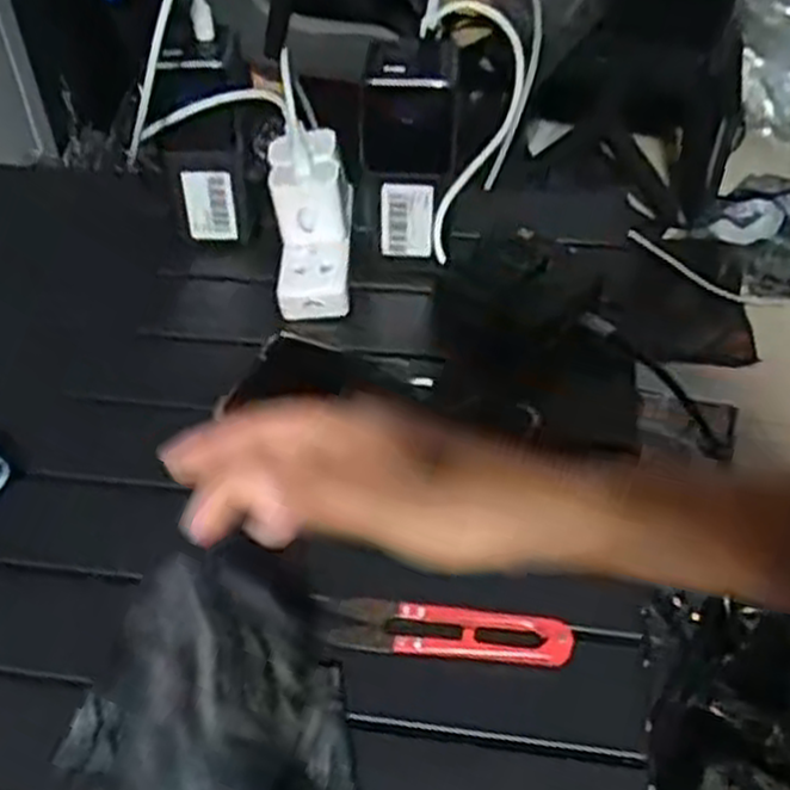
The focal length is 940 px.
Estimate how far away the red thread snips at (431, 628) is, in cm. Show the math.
Edges: (319, 622), (575, 645)
Physical size ≈ 12.0 cm
Size in pixels = sqrt((575 - 319)^2 + (645 - 622)^2) = 257 px
Depth = focal length * physical size / size in pixels = 940 * 12.0 / 257 = 43.9 cm
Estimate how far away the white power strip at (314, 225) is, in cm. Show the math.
Edges: (304, 129), (319, 321)
Physical size ≈ 11.9 cm
Size in pixels = sqrt((319 - 304)^2 + (321 - 129)^2) = 193 px
Depth = focal length * physical size / size in pixels = 940 * 11.9 / 193 = 58.0 cm
